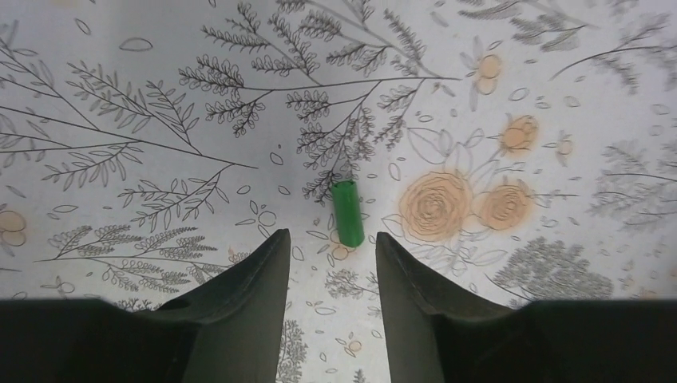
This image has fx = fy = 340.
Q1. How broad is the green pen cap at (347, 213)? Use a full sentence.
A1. Edge to edge, the green pen cap at (347, 213) spans 1.2 centimeters.

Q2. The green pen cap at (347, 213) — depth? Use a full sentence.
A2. The green pen cap at (347, 213) appears at a camera distance of 16.1 centimeters.

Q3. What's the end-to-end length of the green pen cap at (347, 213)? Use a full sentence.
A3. The span of the green pen cap at (347, 213) along its longest direction is 3.3 centimeters.

